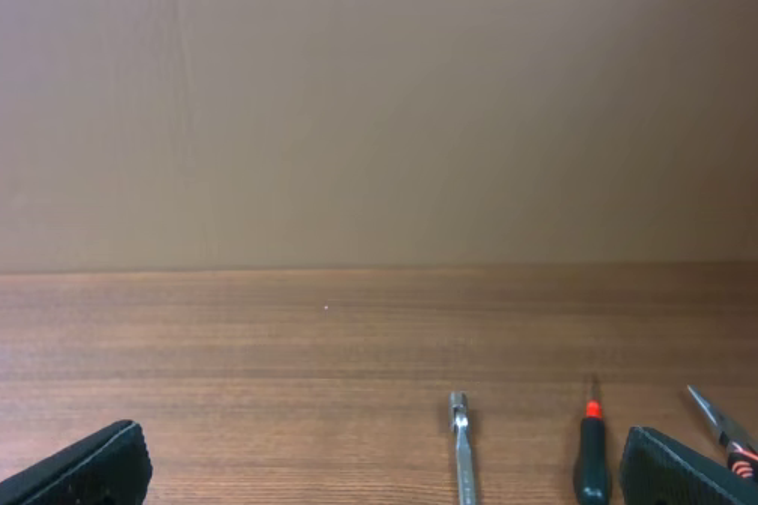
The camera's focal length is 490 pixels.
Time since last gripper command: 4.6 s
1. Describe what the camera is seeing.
A wooden tabletop against a plain wall, with a few hand tools toward the right and dark gripper fingertips at the lower left and lower right.
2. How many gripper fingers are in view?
Two
3. From where this photo was taken, how far away is the wrench at (466,466) (millimeters)? No need to be exact.
Maybe 327 mm.
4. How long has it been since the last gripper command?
It's been 4.6 s since the last gripper command.
5. If I want the fingers aimed exactly at the wrench at (466,466), how do I shift them without going forward (millimeters)? No need to be exact.
55 mm to the right and 185 mm down in the gripper's own frame.
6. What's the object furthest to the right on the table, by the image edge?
It looks like a pair of pliers with pointed metal jaws, partly cut off by the frame.
